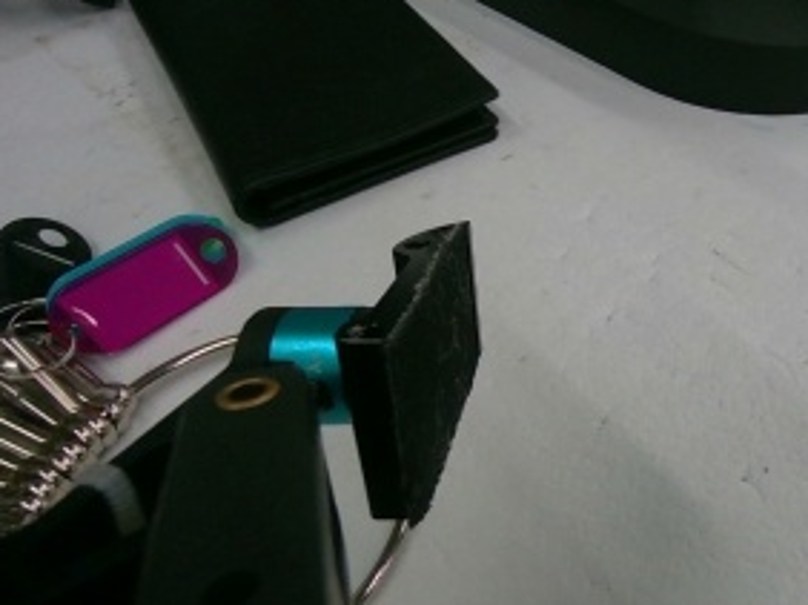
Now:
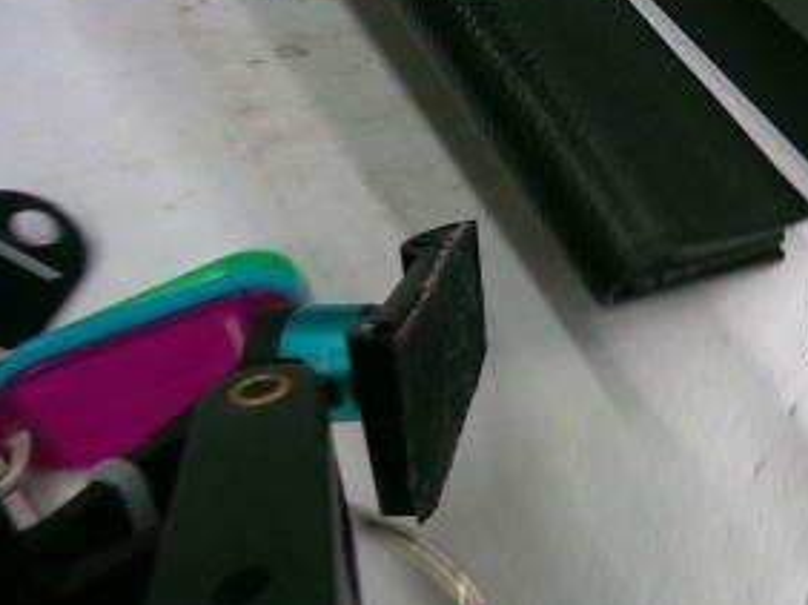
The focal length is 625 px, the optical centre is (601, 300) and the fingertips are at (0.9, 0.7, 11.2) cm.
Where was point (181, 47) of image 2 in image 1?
[122, 126]
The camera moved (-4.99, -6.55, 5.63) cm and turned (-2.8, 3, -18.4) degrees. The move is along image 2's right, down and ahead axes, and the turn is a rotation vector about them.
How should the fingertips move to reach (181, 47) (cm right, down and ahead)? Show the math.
Same point in image 1: (122, 126)
Lens distortion: small
With the camera's turn undone = (122, 126) rotated by (2.8, -3, 18.4) degrees = (148, -73)
Disparity in y = -73 - 47 = -120 px
Pixels from centre = -73 - 300 = -373 px
Depth = (focal length × move down - pixels from centre × move ahead) / disparity = (625 × (-6.55) - (-373) × 5.63) / (-120) = (-4093.75 - (-2099.99)) / (-120) = -1993.76 / (-120) = 16.6 cm
Right of the camera ≈ -11.3 cm
Down from the camera ≈ -6.8 cm
From the fingertips = (right, down, depth) - fingertips = (-11.3, -6.8, 16.6) - (0.9, 0.7, 11.2) = (-12.2, -7.5, 5.4) cm
Between the fingers? no
